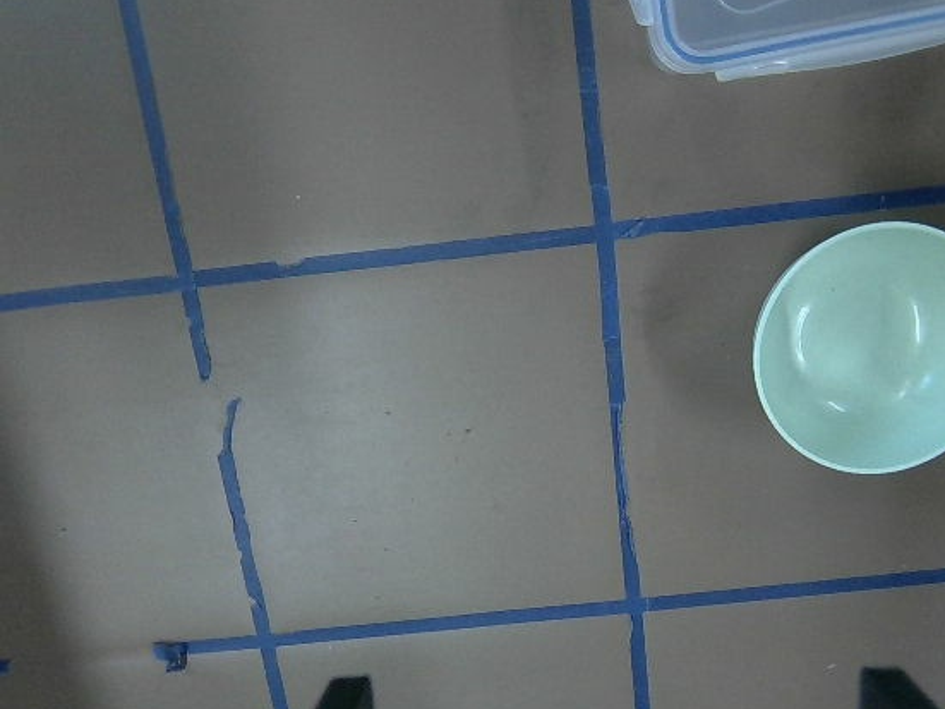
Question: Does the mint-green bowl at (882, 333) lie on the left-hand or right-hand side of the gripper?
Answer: right

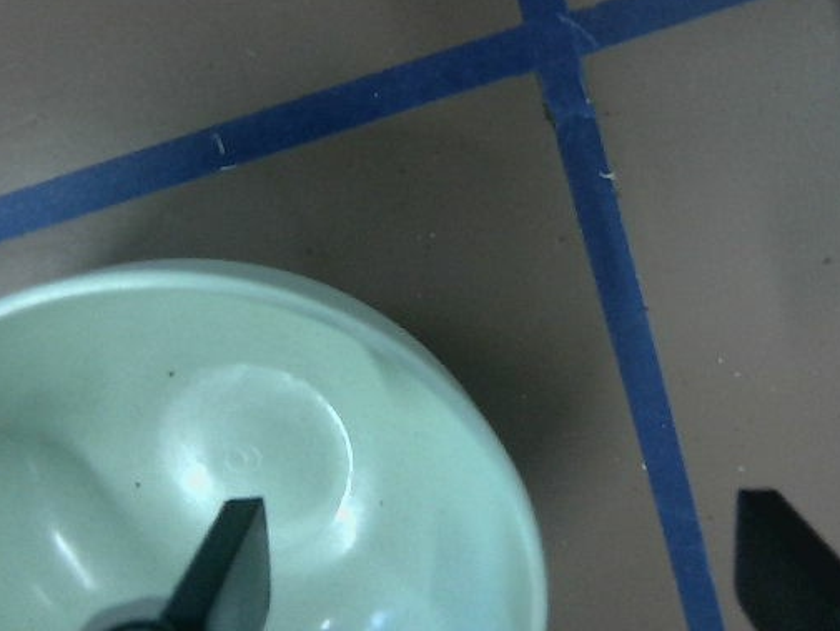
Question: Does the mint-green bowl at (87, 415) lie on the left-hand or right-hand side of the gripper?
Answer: left

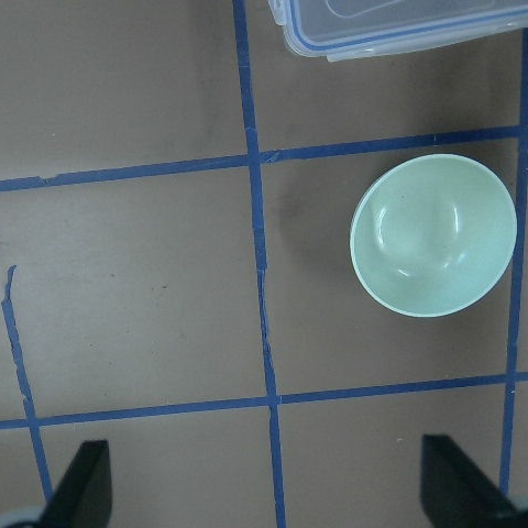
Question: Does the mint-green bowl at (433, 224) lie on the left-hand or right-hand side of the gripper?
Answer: right

